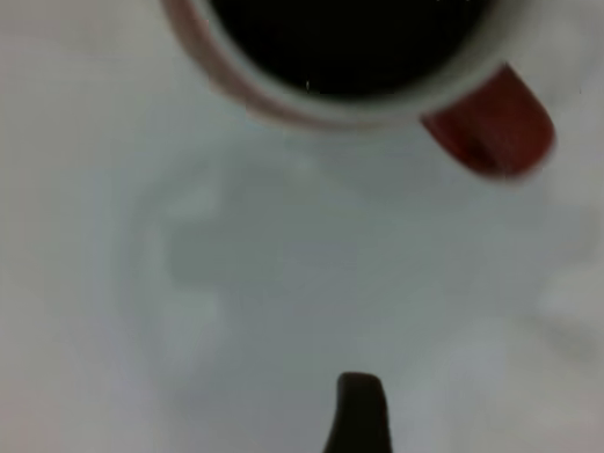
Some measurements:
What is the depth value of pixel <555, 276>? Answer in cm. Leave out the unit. 30
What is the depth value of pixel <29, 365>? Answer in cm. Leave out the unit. 27
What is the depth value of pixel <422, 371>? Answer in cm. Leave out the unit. 30
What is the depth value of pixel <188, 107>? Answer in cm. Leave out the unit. 25
